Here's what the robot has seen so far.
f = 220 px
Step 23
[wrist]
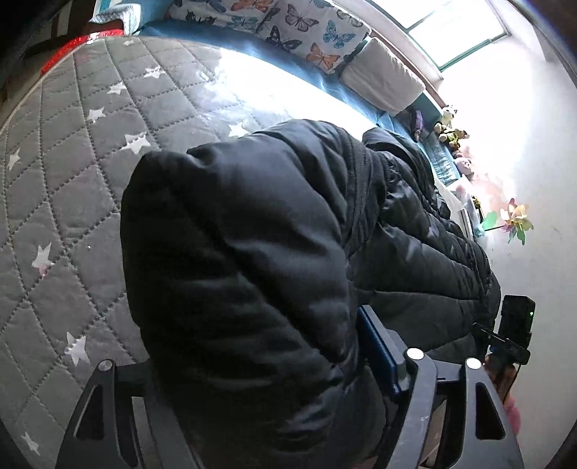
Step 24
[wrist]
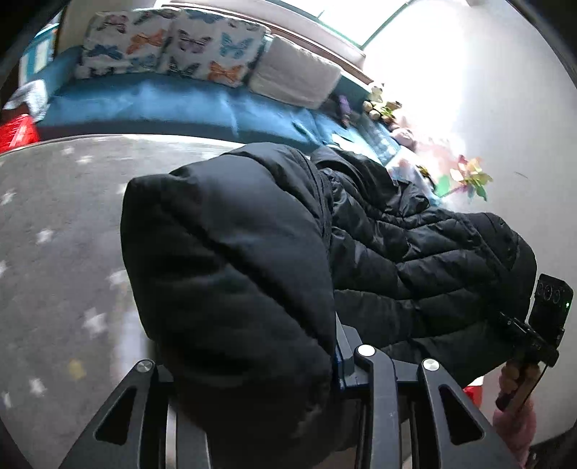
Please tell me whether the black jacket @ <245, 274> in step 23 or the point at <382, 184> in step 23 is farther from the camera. the point at <382, 184> in step 23
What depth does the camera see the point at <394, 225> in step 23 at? 0.158 m
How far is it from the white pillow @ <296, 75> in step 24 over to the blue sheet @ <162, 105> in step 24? 1.014 m
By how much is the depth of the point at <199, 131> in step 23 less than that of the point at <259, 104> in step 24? 1.072 m
